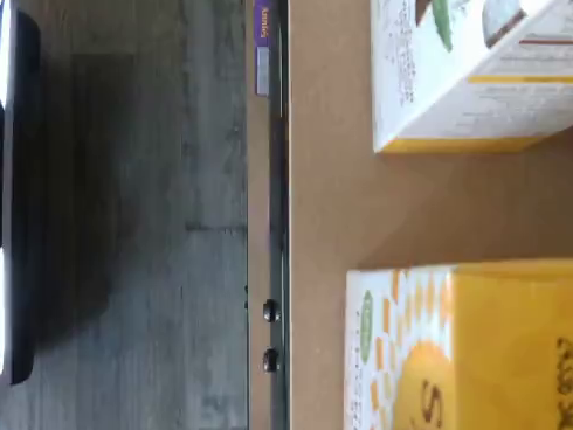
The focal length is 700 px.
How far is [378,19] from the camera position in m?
0.230

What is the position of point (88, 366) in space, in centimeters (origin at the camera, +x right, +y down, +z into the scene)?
(-26.1, 20.0, 93.9)

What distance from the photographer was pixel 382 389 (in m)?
0.162

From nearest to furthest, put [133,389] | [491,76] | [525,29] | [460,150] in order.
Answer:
[525,29], [491,76], [460,150], [133,389]

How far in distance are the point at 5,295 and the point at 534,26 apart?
654 millimetres

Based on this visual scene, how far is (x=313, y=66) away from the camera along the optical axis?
9.71 inches

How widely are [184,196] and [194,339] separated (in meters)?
0.194

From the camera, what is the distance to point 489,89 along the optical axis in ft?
0.520

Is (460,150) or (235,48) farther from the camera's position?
(235,48)

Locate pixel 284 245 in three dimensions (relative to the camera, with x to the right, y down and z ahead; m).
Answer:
(-0.001, 0.011, 0.251)

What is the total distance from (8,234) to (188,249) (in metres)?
0.301

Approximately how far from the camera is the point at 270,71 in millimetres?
303

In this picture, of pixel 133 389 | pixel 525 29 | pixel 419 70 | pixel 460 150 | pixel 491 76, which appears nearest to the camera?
pixel 525 29

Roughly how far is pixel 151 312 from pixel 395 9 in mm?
800

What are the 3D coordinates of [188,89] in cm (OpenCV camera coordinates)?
(-13.5, -17.4, 98.4)

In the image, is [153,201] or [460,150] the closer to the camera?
[460,150]

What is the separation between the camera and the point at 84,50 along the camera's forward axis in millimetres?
980

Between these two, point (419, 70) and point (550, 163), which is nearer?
point (419, 70)

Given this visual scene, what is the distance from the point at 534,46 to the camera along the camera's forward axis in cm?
12.9

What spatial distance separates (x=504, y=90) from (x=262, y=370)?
0.762 m

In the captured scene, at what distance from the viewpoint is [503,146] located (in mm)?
235

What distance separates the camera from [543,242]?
0.245 metres
